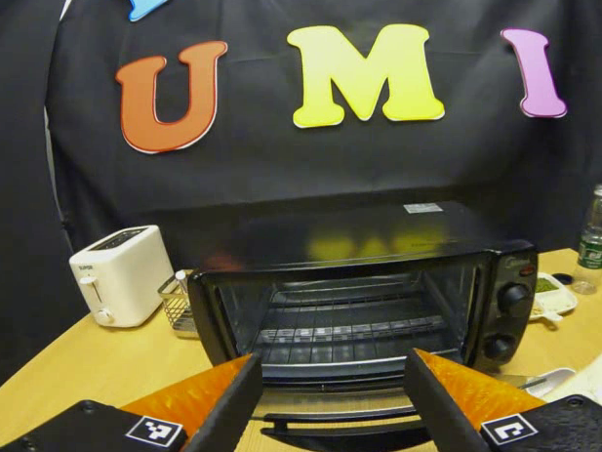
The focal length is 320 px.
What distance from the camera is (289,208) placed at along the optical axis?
0.650 meters

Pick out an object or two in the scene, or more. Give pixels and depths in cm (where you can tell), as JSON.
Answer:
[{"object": "worktop", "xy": [97, 367], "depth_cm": 35.6}, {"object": "small white holder", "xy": [553, 380], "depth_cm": 20.2}, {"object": "electric oven", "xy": [360, 299]}]

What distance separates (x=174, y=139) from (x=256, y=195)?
248mm

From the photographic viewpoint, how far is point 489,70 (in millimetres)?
551

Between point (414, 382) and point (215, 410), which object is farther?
point (414, 382)

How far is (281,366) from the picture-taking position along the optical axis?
1.052 ft

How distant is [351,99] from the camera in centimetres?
61.5

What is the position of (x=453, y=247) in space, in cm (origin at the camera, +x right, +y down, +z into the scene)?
(12.9, 2.1, 24.1)

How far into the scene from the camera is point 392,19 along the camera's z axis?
22.39 inches

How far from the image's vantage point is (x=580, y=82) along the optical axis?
0.501m

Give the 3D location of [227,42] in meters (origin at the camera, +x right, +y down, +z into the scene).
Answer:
(-0.187, -0.487, 0.602)

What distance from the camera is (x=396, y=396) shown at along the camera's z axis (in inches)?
11.24

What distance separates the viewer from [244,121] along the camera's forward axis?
63.1 cm

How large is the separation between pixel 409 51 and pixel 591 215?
1.817 ft

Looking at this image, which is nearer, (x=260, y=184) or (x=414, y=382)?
(x=414, y=382)

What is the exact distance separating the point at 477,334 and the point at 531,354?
0.147 meters

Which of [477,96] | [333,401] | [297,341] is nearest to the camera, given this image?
[333,401]

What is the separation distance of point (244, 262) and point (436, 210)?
25.4 cm
